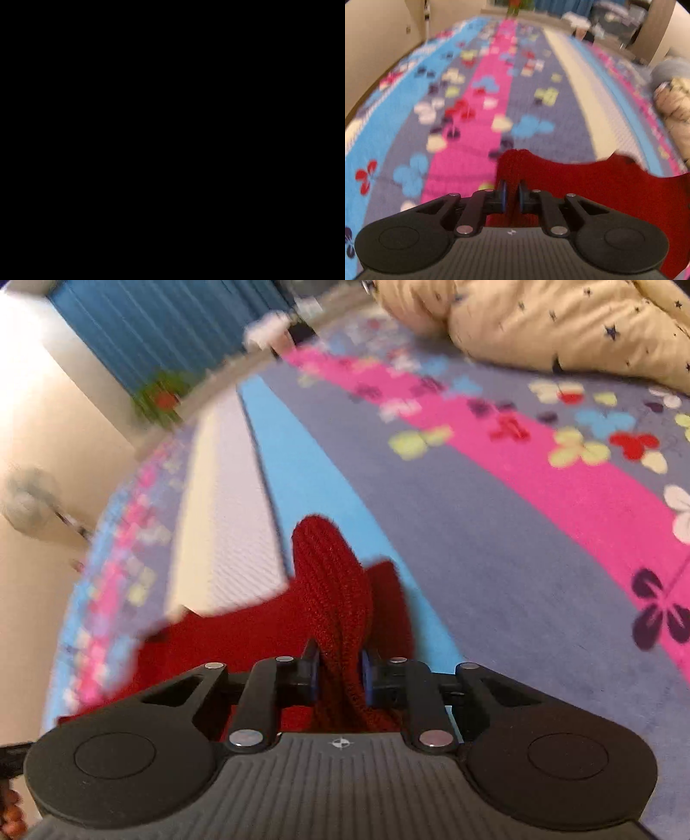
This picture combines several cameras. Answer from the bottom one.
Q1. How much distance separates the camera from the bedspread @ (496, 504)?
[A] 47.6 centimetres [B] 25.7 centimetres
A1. [B] 25.7 centimetres

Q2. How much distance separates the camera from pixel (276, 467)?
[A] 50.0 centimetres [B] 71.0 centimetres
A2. [A] 50.0 centimetres

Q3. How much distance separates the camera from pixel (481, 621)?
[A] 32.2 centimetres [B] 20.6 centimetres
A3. [B] 20.6 centimetres

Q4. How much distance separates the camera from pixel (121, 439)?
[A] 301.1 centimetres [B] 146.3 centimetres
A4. [B] 146.3 centimetres

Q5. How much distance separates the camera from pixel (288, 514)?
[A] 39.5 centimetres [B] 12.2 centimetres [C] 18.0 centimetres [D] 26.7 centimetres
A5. [A] 39.5 centimetres

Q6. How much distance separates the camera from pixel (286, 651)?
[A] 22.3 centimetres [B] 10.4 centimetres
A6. [A] 22.3 centimetres

